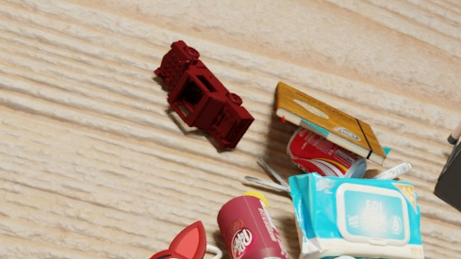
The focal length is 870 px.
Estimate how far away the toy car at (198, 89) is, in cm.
119.9
